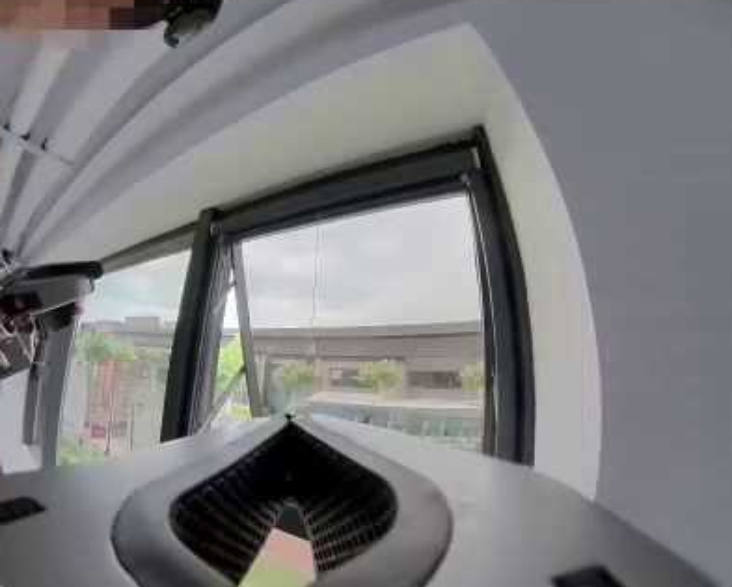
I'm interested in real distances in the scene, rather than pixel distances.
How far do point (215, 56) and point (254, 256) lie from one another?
25.18 inches

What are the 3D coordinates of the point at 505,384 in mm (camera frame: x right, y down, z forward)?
(246, 156, 481)

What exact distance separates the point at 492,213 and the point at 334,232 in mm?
448

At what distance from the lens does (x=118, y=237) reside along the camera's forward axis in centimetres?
97.6

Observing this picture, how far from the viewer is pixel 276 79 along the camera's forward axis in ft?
1.686

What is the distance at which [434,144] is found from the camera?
26.47 inches

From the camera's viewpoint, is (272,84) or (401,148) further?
(401,148)

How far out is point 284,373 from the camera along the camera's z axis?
35.13 inches

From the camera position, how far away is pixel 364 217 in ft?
2.661

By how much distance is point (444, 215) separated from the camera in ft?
2.451

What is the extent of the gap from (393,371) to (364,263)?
12.40 inches

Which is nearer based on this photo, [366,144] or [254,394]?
[366,144]

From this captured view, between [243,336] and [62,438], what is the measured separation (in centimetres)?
197.2

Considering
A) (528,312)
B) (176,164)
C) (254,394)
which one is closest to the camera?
(528,312)

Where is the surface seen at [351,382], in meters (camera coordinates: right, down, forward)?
(-0.038, 0.267, 0.829)

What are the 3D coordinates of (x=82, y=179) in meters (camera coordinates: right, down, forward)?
(-1.186, -0.499, 0.750)

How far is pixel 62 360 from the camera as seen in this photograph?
122.2 cm

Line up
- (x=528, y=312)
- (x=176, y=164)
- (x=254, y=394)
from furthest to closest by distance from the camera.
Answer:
(x=254, y=394)
(x=176, y=164)
(x=528, y=312)

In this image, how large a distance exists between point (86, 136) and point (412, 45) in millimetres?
1095

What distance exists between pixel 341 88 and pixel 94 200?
1.133m

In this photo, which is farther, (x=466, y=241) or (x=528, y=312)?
(x=466, y=241)

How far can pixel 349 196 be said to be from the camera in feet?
2.286

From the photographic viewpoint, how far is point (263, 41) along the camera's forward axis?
50.4 cm
